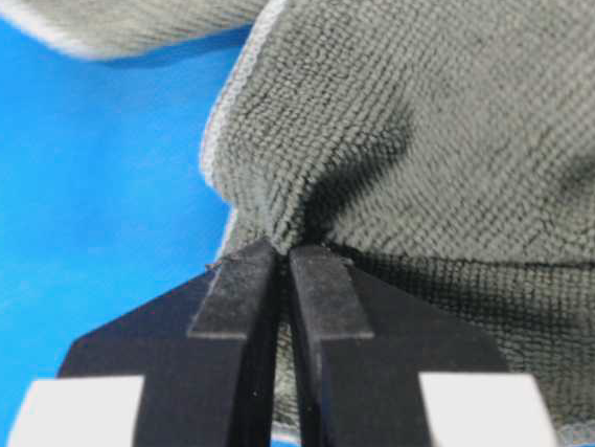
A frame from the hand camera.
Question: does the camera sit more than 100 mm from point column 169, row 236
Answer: Yes

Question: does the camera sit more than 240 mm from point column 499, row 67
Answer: No

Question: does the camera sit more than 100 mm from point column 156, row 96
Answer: Yes

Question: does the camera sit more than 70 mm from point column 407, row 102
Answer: Yes

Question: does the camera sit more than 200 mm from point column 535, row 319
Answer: No

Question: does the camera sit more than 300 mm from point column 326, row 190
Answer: No

